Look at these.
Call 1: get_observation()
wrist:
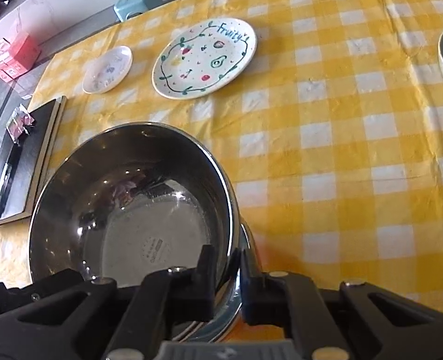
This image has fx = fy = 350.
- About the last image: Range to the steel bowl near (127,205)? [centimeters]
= 19.7
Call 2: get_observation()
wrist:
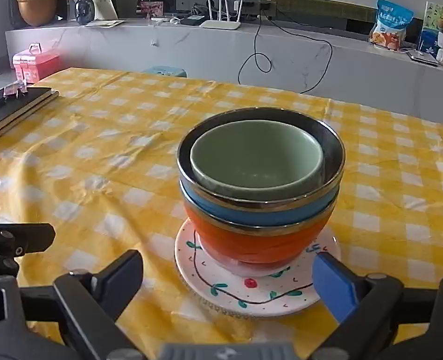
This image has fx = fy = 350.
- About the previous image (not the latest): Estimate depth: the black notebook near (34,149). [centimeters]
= 47.9
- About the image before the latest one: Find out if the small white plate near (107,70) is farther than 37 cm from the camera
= Yes.
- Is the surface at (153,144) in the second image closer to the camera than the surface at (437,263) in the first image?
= No.
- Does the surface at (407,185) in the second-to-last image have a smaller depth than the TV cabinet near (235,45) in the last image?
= Yes.
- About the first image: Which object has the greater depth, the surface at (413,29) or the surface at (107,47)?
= surface at (107,47)
